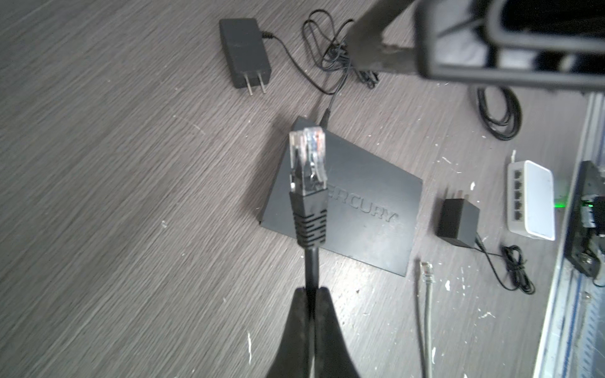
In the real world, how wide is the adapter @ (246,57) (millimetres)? About 36 mm.
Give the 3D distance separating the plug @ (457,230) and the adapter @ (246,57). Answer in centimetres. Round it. Somewhere around 29 cm.
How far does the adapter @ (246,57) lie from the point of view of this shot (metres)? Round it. About 0.19 m.
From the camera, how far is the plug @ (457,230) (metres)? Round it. About 0.25 m.
